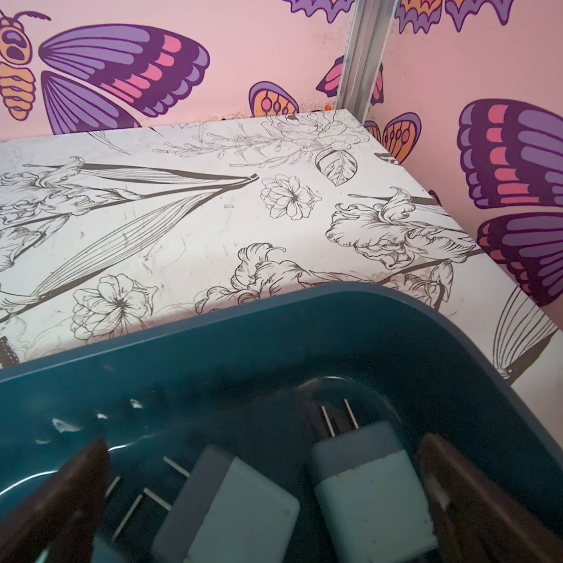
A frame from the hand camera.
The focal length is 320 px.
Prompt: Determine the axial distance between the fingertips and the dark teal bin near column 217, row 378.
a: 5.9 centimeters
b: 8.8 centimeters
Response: a: 5.9 centimeters

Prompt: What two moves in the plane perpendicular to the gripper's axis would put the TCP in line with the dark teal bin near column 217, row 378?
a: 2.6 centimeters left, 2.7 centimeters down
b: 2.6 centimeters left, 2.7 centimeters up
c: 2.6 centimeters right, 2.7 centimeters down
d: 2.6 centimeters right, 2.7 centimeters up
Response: a: 2.6 centimeters left, 2.7 centimeters down

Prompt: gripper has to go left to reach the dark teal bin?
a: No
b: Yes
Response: b: Yes

